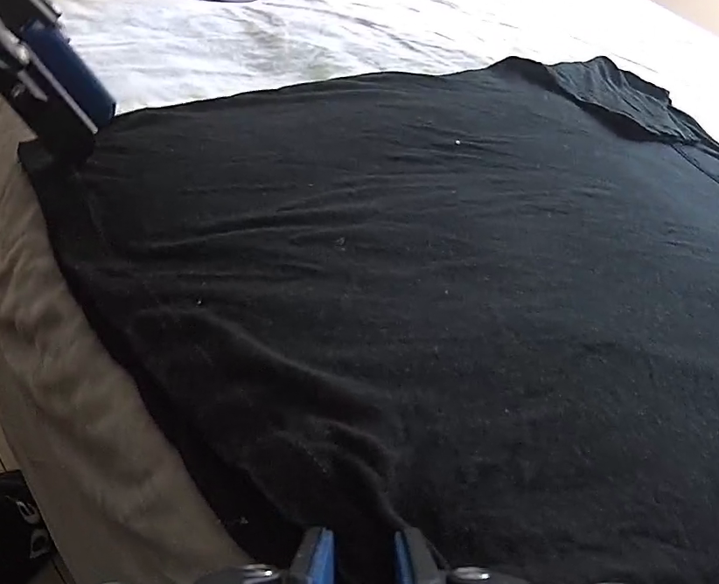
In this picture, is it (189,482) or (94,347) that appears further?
(94,347)

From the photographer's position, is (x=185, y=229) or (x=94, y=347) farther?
(x=185, y=229)

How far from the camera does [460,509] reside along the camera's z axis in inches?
6.39

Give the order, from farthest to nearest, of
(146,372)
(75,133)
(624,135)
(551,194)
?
(624,135), (551,194), (75,133), (146,372)

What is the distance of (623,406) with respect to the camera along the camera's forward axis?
212 millimetres

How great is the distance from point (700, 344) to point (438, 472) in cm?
16.0

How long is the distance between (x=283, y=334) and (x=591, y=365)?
0.112 metres

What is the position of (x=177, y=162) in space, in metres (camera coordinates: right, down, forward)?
(-0.077, -0.057, 0.266)

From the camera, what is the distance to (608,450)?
194mm

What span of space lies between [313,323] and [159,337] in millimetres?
48

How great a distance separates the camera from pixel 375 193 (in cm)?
28.3

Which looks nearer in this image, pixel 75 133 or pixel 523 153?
pixel 75 133

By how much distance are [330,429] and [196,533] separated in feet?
0.150

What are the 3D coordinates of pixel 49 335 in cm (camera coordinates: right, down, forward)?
(-11.3, 1.3, 21.9)

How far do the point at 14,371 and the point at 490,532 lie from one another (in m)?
0.194

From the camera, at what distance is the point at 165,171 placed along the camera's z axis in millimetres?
258

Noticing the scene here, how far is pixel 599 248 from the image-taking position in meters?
0.300

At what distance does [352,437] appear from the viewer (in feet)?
0.557

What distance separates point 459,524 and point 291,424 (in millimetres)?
52

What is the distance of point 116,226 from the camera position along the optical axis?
0.746 ft

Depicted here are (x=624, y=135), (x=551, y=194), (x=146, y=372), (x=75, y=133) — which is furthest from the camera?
(x=624, y=135)

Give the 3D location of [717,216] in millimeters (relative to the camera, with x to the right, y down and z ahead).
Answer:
(241, -59, 393)

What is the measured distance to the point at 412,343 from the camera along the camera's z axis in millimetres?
210
